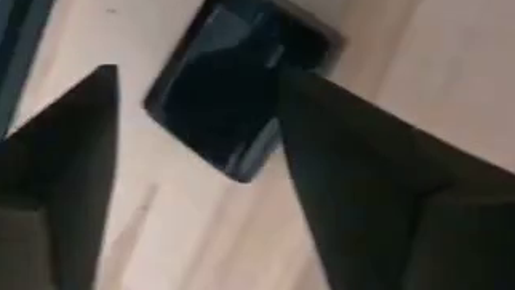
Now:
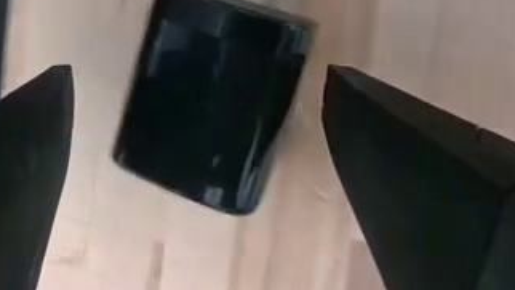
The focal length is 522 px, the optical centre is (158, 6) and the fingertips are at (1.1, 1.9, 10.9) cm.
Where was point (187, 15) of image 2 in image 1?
[238, 3]
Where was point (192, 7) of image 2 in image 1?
out of view
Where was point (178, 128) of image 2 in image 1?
[204, 98]
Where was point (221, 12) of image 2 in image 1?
[265, 8]
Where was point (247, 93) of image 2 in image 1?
[272, 84]
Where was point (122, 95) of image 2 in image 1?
[164, 55]
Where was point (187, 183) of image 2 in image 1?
[210, 149]
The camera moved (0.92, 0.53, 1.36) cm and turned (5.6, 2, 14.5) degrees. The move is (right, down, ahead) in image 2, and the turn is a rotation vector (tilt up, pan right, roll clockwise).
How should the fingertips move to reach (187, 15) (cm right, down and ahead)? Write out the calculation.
Match in image 1: (238, 3)
Lens distortion: small
With the camera's turn undone = (238, 3) rotated by (-5.6, -2, -14.5) degrees = (223, 36)
Parallax in x = 223 - 187 = 36 px
Pixels from centre = 223 - 158 = 65 px
Depth = (focal length * move right - pixels from centre * move ahead) / parallax = (522 * 0.92 - 65 * 1.36) / 36 = (480.24 - 88.4) / 36 = 391.84 / 36 = 10.9 cm
Right of the camera = (x - centre x) * depth / focal length = (187 - 158) * 10.9 / 522 = 0.6 cm
Down from the camera = (y - centre y) * depth / focal length = (15 - 6) * 10.9 / 522 = 0.2 cm
From the fingertips = (right, down, depth) - fingertips = (0.6, 0.2, 10.9) - (1.1, 1.9, 10.9) = (-0.5, -1.7, 0.0) cm
If I closed now, would that point be between the fingertips? maybe
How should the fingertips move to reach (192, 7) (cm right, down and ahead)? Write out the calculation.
Match in image 1: out of view, so can't triangulate
Estimated depth: about 10.3 cm
Right of the camera = (x - centre x) * depth / focal length = (192 - 158) * 10.3 / 522 = 0.7 cm
Down from the camera = (y - centre y) * depth / focal length = (7 - 6) * 10.3 / 522 = 0.0 cm
From the fingertips = (right, down, depth) - fingertips = (0.7, 0.0, 10.3) - (1.1, 1.9, 10.9) = (-0.4, -1.9, -0.6) cm
If I closed now, would that point be between the fingertips? no
